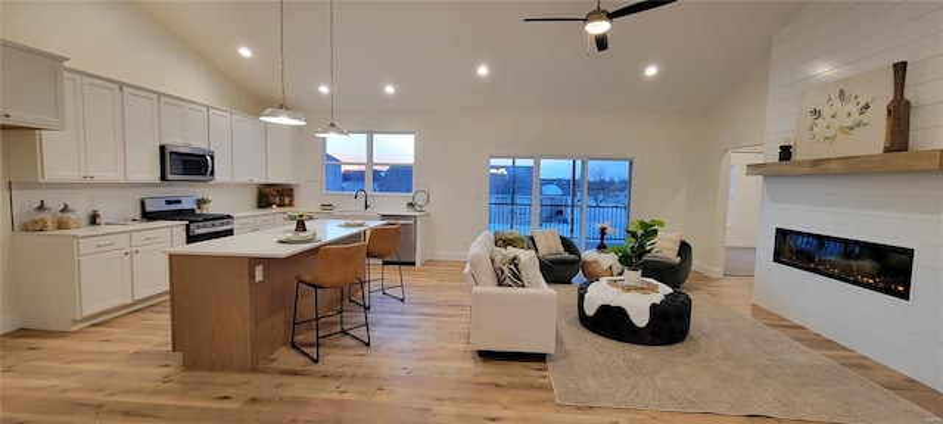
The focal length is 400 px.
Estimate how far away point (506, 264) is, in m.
3.309
